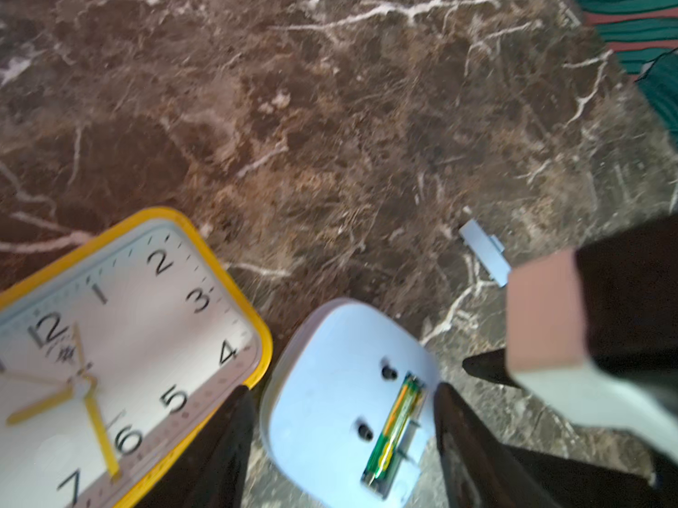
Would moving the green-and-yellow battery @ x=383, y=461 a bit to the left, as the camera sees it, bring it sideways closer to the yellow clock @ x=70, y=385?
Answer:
Yes
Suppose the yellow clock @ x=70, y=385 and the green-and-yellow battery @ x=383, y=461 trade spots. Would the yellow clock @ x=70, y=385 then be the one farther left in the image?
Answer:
No
